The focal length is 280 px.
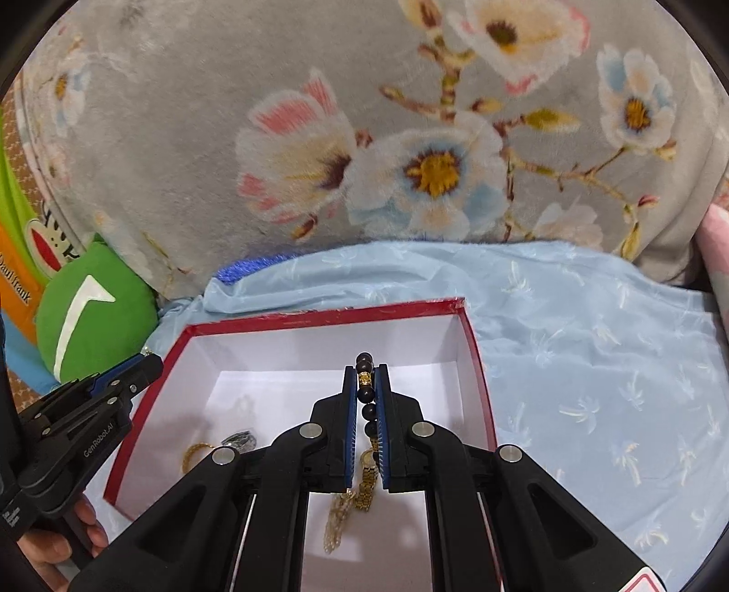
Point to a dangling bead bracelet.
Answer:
[365, 394]

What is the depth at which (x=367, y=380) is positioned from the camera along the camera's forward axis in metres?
0.129

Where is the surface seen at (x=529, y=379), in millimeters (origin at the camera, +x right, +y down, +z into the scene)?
(172, 77, 257)

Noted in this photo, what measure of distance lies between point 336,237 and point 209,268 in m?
0.244

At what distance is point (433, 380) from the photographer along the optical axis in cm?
28.6

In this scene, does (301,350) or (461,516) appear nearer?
(461,516)

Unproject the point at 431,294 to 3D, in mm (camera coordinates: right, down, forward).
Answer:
(83, -15, 353)

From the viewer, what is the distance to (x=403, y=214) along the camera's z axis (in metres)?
0.361

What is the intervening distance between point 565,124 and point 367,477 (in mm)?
430

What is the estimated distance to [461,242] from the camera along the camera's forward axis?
1.268ft

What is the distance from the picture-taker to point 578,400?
0.219 metres

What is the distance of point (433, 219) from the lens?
1.183ft

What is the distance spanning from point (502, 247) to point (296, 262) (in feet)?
0.975

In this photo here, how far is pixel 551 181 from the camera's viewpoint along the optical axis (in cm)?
28.4

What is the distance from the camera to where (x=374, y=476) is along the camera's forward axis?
8.36 inches

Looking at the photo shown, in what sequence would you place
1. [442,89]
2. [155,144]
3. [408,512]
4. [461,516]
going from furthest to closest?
[155,144], [442,89], [408,512], [461,516]

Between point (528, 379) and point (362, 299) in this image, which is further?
point (362, 299)

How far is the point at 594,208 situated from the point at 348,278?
37.9cm
